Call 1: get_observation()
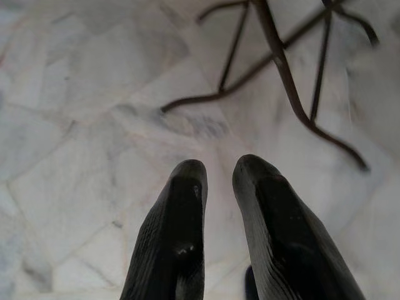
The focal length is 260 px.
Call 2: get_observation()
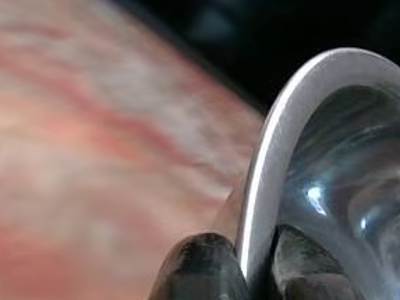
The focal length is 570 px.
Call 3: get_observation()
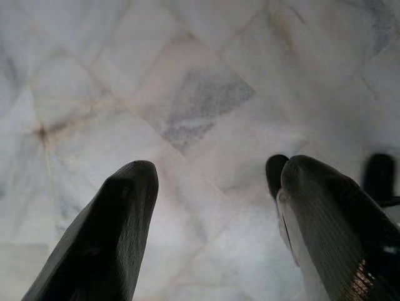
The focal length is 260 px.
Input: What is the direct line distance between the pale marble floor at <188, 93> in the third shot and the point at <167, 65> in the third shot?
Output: 9.3 cm
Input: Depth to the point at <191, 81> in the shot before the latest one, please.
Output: 82.2 cm
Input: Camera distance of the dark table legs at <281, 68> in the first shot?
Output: 46.1 cm
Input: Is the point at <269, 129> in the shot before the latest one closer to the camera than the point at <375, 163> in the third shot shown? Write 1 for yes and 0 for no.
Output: 1
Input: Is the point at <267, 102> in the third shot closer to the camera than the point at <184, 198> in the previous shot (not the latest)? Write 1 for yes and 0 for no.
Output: 0
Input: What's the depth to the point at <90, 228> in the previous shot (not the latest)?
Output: 33.7 cm
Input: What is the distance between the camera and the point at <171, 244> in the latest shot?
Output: 66.1 cm
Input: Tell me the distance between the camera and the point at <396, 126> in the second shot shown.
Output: 16.8 cm
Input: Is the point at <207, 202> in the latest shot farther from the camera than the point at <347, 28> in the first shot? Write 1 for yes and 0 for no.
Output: 0
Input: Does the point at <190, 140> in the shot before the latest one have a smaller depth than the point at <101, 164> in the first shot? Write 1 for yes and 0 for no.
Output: 1
